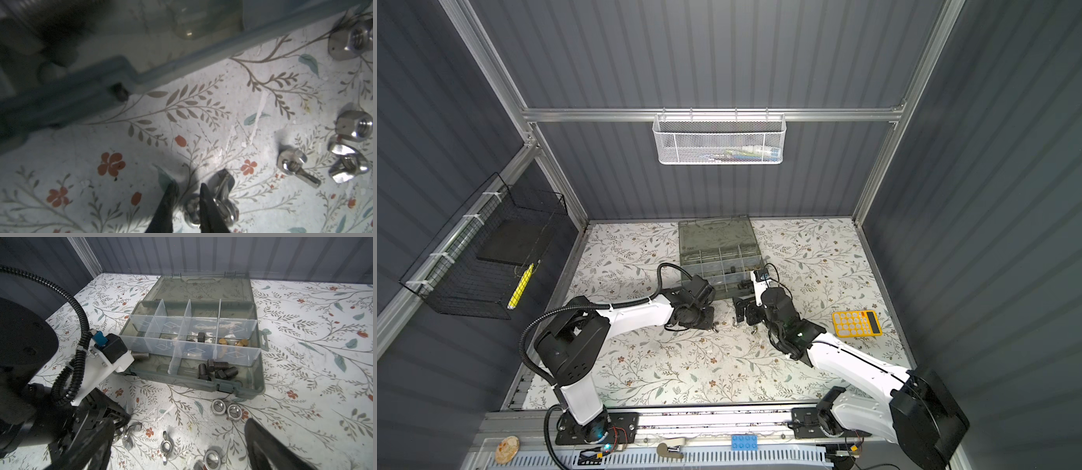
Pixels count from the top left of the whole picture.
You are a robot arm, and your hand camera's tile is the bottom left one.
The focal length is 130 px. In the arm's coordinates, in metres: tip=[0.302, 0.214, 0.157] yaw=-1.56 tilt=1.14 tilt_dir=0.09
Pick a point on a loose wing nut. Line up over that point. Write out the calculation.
Loose wing nut: at (166, 446)
Spot straight below the gripper: (193, 444)
Offset right in the image ~ -0.043 m
Offset up in the image ~ -0.003 m
Image right, in the arm's axes = (cos(yaw), sin(yaw)) = (cos(-1.56), sin(-1.56)) = (0.011, -1.000)
Image up, in the arm's axes = (-sin(yaw), cos(yaw)) = (1.000, 0.011)
Move = offset right * image right + offset up * image up = -0.043 * (0.011, -1.000) + (-0.003) * (1.000, 0.011) = (-0.003, 0.043) m
New position = tip + move = (0.302, 0.214) + (-0.003, 0.043) = (0.299, 0.257) m
Distance to move = sqrt((-0.003)**2 + 0.043**2) = 0.043 m
Lined up before the move (within 0.02 m)? 0.043 >= 0.02, so no
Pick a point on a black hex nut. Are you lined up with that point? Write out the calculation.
Black hex nut: at (201, 336)
Spot straight below the gripper: (193, 444)
Offset right in the image ~ 0.034 m
Offset up in the image ~ 0.187 m
Image right, in the arm's axes = (cos(yaw), sin(yaw)) = (cos(-1.56), sin(-1.56)) = (0.011, -1.000)
Image up, in the arm's axes = (-sin(yaw), cos(yaw)) = (1.000, 0.011)
Move = offset right * image right + offset up * image up = 0.034 * (0.011, -1.000) + 0.187 * (1.000, 0.011) = (0.187, -0.032) m
New position = tip + move = (0.302, 0.214) + (0.187, -0.032) = (0.489, 0.182) m
Distance to move = sqrt(0.187**2 + (-0.032)**2) = 0.190 m
Lined up (within 0.02 m)? 0.190 >= 0.02, so no
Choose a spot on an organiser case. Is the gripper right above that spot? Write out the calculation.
Organiser case: at (260, 382)
Spot straight below the gripper: (193, 444)
Offset right in the image ~ 0.114 m
Offset up in the image ~ 0.071 m
Image right, in the arm's axes = (cos(yaw), sin(yaw)) = (cos(-1.56), sin(-1.56)) = (0.011, -1.000)
Image up, in the arm's axes = (-sin(yaw), cos(yaw)) = (1.000, 0.011)
Move = offset right * image right + offset up * image up = 0.114 * (0.011, -1.000) + 0.071 * (1.000, 0.011) = (0.072, -0.113) m
New position = tip + move = (0.302, 0.214) + (0.072, -0.113) = (0.374, 0.101) m
Distance to move = sqrt(0.072**2 + (-0.113)**2) = 0.134 m
Lined up (within 0.02 m)? 0.134 >= 0.02, so no
